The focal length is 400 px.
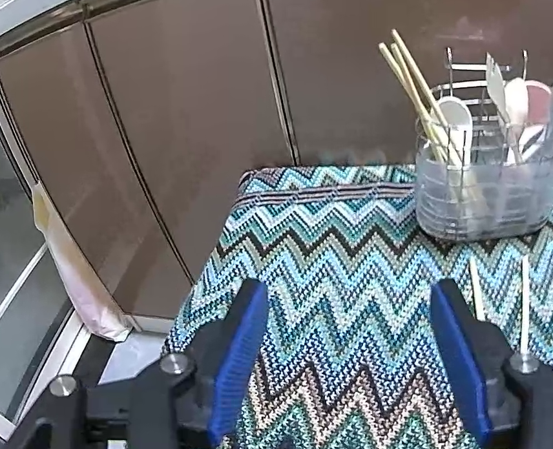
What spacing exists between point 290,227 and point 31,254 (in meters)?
0.843

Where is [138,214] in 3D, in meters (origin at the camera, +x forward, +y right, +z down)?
(0.669, -0.244, -0.012)

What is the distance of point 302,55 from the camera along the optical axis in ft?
1.399

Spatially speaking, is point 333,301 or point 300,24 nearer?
point 333,301

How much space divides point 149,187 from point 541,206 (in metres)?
0.551

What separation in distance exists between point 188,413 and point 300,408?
0.225 m

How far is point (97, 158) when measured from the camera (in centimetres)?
60.7

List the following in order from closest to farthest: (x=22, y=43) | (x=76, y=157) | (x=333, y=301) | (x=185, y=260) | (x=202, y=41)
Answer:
(x=333, y=301)
(x=202, y=41)
(x=22, y=43)
(x=76, y=157)
(x=185, y=260)

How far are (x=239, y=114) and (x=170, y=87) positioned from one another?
10.3cm

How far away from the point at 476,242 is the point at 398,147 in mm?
177

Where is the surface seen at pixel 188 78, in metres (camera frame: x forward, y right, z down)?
(0.479, -0.118, -0.183)

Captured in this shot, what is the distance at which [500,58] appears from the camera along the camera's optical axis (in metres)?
0.365

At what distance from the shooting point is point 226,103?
491 mm

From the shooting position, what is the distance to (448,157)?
302mm

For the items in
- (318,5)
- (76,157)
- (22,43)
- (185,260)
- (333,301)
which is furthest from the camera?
(185,260)

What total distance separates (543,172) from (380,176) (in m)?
0.212

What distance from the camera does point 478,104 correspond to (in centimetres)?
32.8

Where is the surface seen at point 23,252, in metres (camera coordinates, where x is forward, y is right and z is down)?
(0.895, -0.676, 0.090)

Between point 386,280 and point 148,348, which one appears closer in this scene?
point 386,280

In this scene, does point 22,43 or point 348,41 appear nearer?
point 348,41

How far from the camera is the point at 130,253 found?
0.752 m

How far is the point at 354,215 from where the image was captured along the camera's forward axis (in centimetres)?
42.3

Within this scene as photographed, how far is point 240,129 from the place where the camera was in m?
0.513
